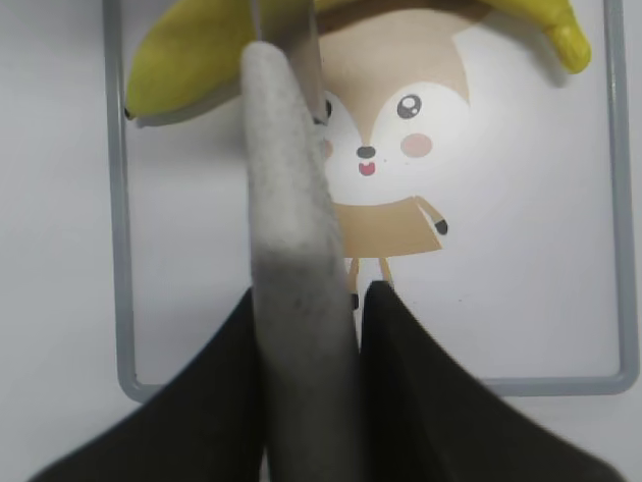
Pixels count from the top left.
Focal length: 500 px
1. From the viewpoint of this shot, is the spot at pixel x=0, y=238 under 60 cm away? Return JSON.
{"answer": true}
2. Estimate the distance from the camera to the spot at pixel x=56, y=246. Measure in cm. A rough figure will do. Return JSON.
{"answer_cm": 24}
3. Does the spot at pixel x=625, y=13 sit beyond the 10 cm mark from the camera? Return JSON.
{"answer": true}
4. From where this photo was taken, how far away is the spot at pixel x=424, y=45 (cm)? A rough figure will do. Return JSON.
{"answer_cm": 21}
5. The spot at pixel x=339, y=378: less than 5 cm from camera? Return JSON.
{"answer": false}
